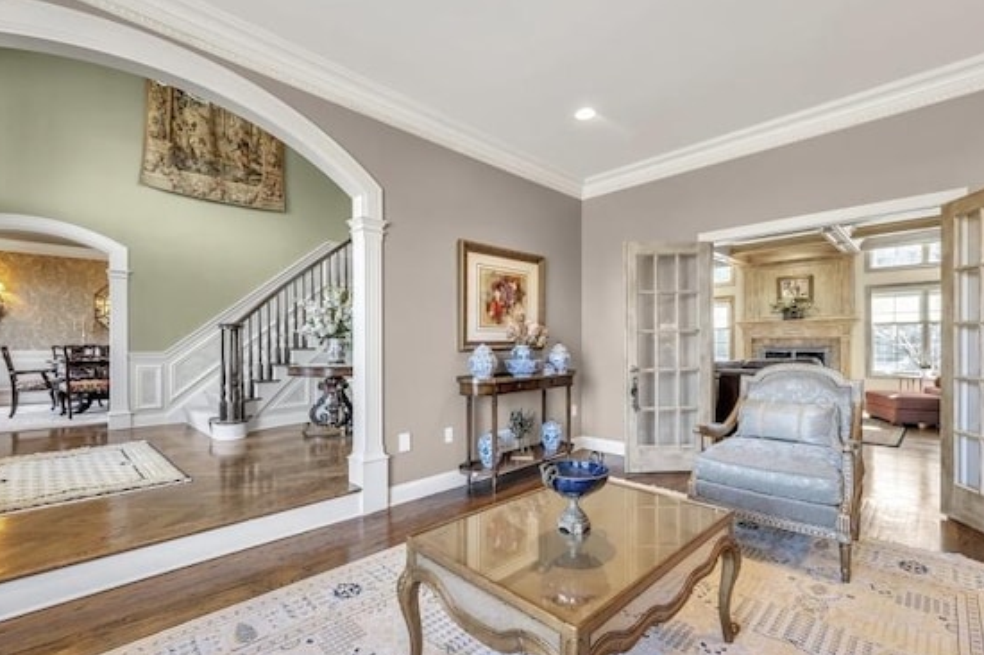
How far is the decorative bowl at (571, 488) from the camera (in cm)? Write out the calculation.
Opposite edges: (573, 455), (573, 535)
Actual span ≈ 30.3 cm
Span in the image = 535 - 455 = 80 px
Focal length ≈ 470 px
Distance = focal length * actual span / span in the image = 470 * 30.3 / 80 = 178.0 cm
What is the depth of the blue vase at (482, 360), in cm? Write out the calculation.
Opposite edges: (482, 343), (482, 380)
Actual span ≈ 29.3 cm
Span in the image = 380 - 343 = 37 px
Distance = focal length * actual span / span in the image = 470 * 29.3 / 37 = 372.2 cm
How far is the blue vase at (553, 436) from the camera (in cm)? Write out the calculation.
Opposite edges: (551, 420), (551, 455)
Actual span ≈ 32.6 cm
Span in the image = 455 - 420 = 35 px
Distance = focal length * actual span / span in the image = 470 * 32.6 / 35 = 437.8 cm
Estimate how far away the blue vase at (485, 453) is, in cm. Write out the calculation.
Opposite edges: (484, 433), (486, 469)
Actual span ≈ 29.0 cm
Span in the image = sqrt((486 - 484)^2 + (469 - 433)^2) = 36 px
Distance = focal length * actual span / span in the image = 470 * 29.0 / 36 = 378.6 cm
